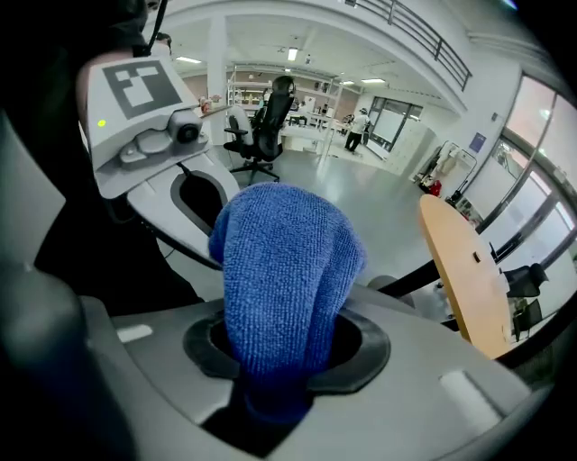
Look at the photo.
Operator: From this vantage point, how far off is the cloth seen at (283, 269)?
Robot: 6.2 cm.
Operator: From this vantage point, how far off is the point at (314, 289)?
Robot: 6.2 cm.
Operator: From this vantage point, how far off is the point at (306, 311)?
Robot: 5.9 cm.
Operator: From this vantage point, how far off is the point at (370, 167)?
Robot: 300.7 cm.
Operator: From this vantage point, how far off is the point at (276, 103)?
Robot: 94.0 cm.
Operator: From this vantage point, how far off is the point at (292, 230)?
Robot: 6.9 cm.
